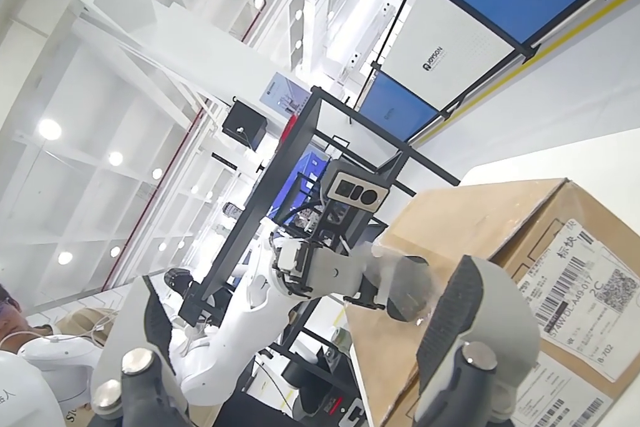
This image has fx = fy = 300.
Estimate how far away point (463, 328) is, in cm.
7.8
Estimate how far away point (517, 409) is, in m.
0.23
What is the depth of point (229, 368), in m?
0.49
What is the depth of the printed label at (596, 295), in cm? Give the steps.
Actual size ≈ 7.9 cm
Edges: (555, 343), (623, 264)
Size in pixels = √((623 - 555)² + (343 - 264)²) = 104 px
Depth = focal length · actual size / size in pixels = 300 · 7.9 / 104 = 22.8 cm
